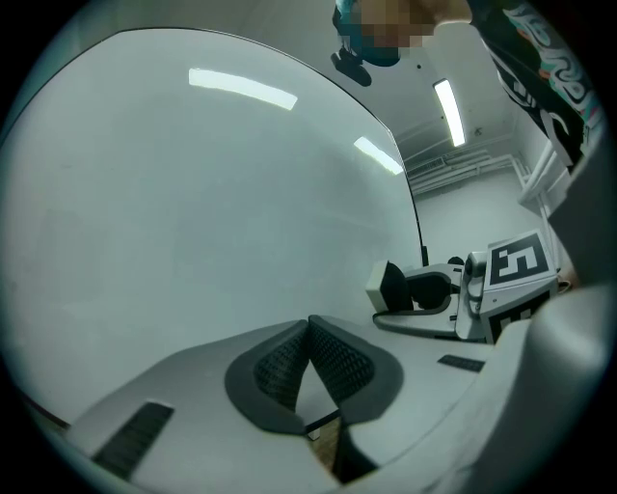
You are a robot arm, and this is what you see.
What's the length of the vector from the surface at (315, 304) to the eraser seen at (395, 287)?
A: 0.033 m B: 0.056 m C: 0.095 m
C
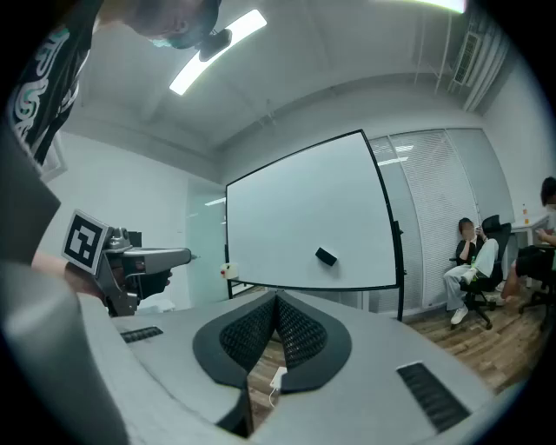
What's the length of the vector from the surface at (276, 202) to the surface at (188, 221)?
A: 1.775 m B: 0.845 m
A
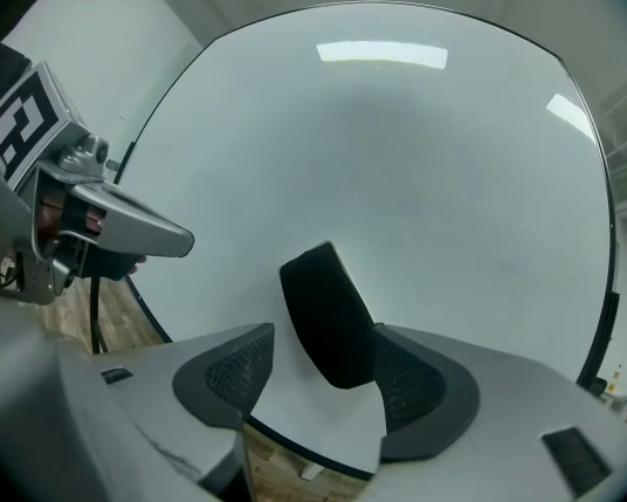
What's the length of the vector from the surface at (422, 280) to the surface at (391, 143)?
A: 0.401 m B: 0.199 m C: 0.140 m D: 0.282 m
C
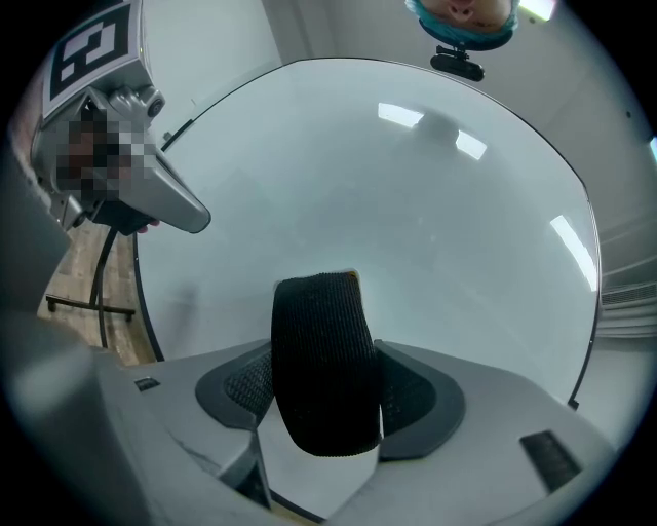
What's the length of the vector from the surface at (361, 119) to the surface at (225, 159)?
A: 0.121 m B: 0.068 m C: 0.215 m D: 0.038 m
C
